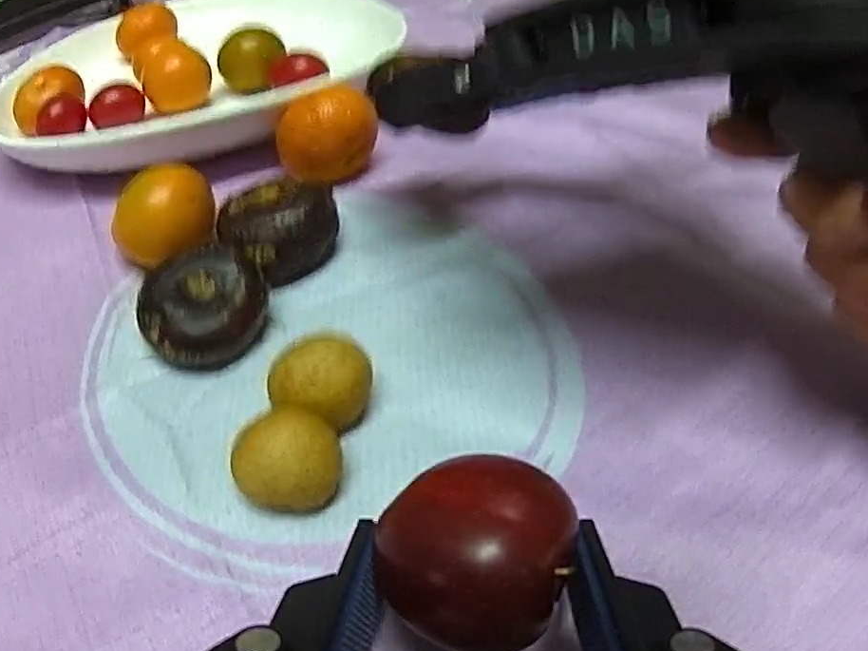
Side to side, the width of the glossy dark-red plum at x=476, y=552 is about 3.7 centimetres.
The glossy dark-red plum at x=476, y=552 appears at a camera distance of 10.1 centimetres.
